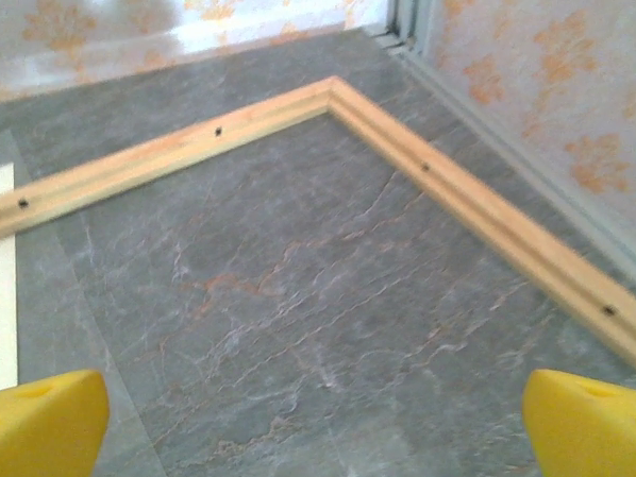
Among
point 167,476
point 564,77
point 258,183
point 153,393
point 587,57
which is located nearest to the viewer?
point 167,476

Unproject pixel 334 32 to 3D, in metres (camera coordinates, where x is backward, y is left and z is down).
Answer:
(-0.461, -0.018, -0.231)

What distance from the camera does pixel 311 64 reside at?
0.384 metres

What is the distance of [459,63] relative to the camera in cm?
43.1

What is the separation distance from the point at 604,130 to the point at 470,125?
0.318ft

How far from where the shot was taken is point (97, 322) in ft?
0.690

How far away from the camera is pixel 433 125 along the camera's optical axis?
0.315 meters

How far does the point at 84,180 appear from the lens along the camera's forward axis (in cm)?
26.0

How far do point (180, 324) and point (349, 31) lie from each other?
0.355 m

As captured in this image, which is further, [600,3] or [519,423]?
[600,3]

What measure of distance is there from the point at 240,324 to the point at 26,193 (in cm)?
16.4

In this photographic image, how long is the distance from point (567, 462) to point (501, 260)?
0.162m

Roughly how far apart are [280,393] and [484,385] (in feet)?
0.298

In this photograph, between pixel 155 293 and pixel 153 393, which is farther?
pixel 155 293

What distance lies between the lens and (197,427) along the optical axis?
0.578ft

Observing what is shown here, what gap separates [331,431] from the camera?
0.174m

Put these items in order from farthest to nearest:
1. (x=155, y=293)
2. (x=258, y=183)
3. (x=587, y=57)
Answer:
(x=587, y=57) → (x=258, y=183) → (x=155, y=293)

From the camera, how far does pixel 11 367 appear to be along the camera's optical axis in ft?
0.642

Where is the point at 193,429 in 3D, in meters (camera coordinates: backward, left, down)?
(-0.176, 0.053, 0.081)

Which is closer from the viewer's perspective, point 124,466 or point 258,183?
point 124,466

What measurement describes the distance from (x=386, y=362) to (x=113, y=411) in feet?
0.406

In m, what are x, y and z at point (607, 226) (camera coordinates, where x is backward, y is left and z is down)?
(-0.276, -0.193, -0.008)

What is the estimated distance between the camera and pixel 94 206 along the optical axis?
0.266 m
